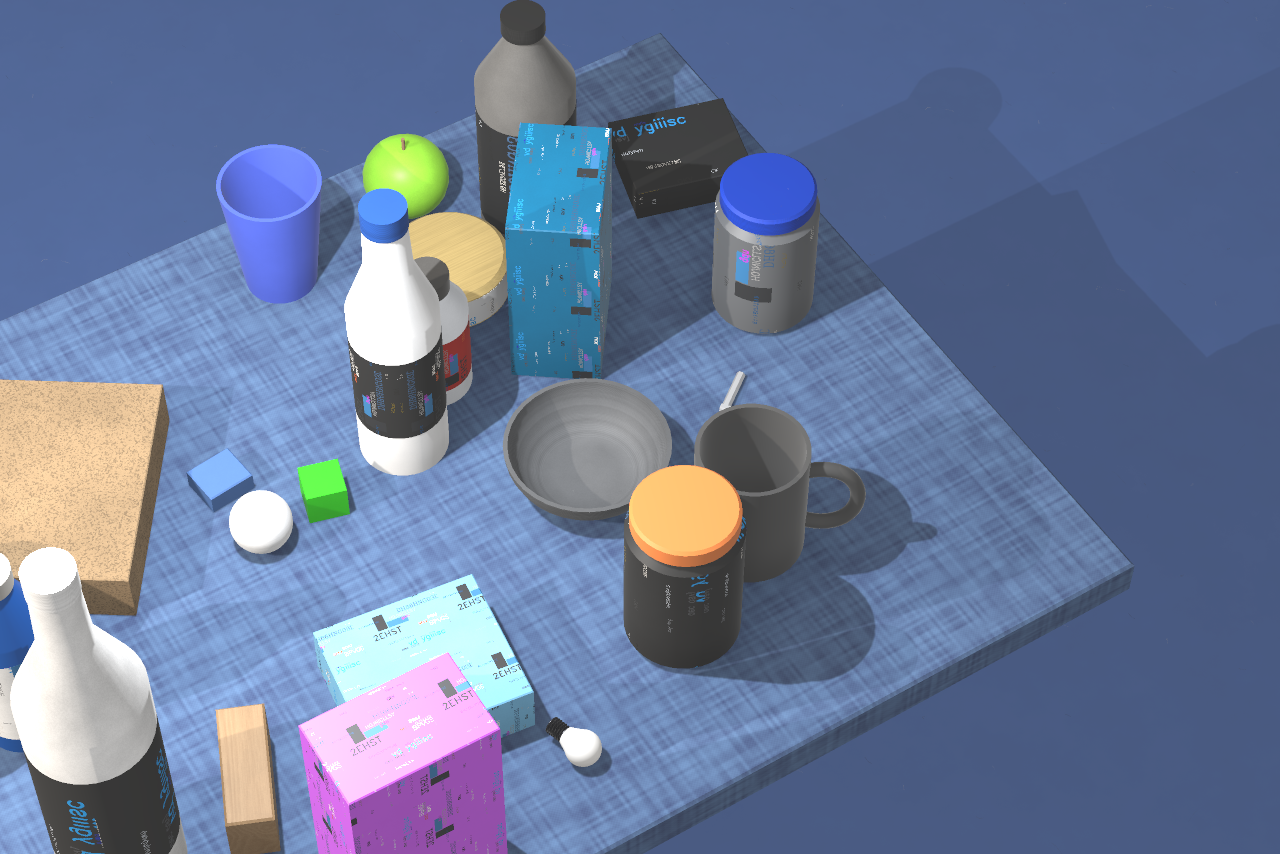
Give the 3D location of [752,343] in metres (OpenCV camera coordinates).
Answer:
(0.077, -0.057, 2.013)

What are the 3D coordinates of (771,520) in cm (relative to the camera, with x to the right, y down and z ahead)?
(8.3, 5.9, 183.9)

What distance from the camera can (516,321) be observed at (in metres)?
1.95

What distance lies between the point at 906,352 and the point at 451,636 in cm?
40.0

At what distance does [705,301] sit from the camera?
6.679 ft

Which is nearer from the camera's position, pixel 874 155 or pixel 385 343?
pixel 385 343

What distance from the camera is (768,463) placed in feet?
6.24

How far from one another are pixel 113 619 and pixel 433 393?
25.0 centimetres

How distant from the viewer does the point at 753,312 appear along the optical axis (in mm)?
1994

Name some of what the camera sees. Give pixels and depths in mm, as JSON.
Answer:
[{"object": "cube", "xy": [323, 490], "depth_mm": 1899}, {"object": "jar", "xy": [684, 566], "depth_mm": 1759}]

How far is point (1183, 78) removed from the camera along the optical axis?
119.55 inches

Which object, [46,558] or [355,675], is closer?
[46,558]

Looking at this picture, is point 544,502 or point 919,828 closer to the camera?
point 544,502

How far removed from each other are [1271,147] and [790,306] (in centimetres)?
113.8

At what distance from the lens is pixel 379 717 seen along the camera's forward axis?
162.4cm

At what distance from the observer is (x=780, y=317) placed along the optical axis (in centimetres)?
200.0

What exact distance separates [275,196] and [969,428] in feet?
1.65

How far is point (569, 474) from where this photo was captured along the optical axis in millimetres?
1937
